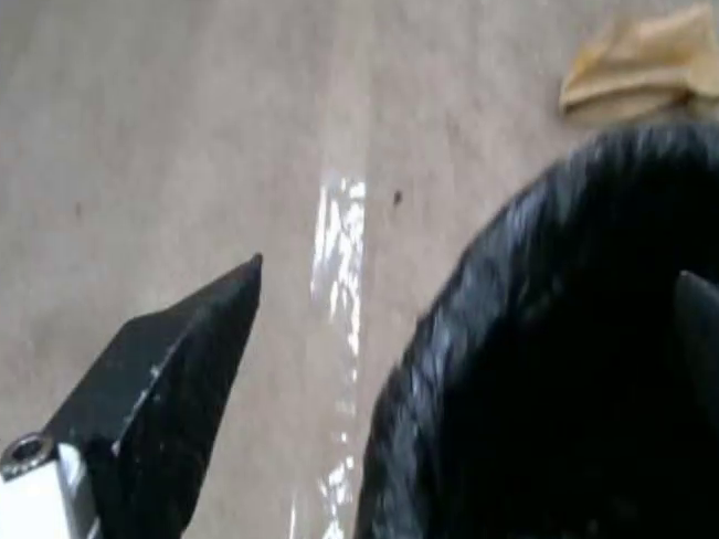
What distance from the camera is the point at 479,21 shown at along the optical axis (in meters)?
0.632

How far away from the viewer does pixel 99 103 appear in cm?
57.1

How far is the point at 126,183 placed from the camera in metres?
0.528

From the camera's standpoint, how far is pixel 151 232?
19.88 inches

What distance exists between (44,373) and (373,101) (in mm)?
348

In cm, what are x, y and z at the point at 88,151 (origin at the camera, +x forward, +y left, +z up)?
(54.4, 25.2, 8.3)

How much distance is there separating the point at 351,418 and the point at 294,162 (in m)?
0.207

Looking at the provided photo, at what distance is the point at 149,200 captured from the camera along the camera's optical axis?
51.9 cm

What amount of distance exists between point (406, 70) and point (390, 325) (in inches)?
9.48

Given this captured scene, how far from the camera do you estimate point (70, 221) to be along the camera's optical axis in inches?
20.05

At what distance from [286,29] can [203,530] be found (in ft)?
1.341

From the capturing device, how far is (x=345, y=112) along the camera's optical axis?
22.38 inches

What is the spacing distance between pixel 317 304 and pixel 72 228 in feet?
0.732

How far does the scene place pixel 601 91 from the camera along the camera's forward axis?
1.764 ft

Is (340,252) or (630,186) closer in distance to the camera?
(630,186)

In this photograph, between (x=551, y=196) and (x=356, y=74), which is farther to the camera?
(x=356, y=74)

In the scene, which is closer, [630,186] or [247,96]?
[630,186]

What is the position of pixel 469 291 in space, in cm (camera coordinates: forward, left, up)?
(15.2, -3.2, -0.5)

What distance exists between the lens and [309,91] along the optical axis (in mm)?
580

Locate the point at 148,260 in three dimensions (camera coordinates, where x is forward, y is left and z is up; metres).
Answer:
(0.492, 0.180, 0.006)

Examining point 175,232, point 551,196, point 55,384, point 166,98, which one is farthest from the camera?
point 166,98

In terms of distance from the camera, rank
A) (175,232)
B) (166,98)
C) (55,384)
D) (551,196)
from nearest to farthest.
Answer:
(551,196) → (55,384) → (175,232) → (166,98)

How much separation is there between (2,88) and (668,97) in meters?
0.687
